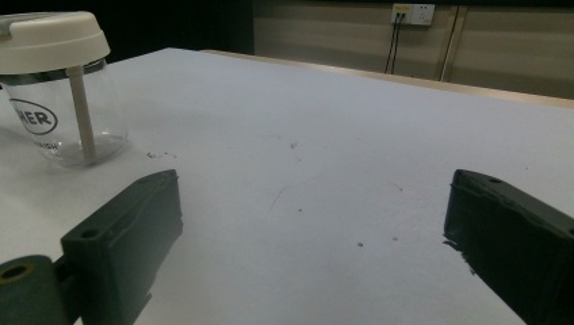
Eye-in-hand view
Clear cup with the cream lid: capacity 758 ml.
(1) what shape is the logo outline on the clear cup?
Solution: It's an oval.
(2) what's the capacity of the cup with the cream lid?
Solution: 758 ml
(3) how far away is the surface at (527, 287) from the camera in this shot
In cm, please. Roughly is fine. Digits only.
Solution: 6
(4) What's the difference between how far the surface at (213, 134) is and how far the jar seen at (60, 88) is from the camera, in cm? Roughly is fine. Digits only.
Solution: 8
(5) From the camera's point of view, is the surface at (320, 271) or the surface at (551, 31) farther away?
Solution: surface at (551, 31)
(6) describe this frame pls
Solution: Two dark gripper jaws are open over a marked white tabletop, with a clear lidded cup at the left and a wall outlet in the background.
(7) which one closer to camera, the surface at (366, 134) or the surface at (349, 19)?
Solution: surface at (366, 134)
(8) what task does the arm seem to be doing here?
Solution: It's not clear, as the gripper is open over a table with nothing between its jaws.
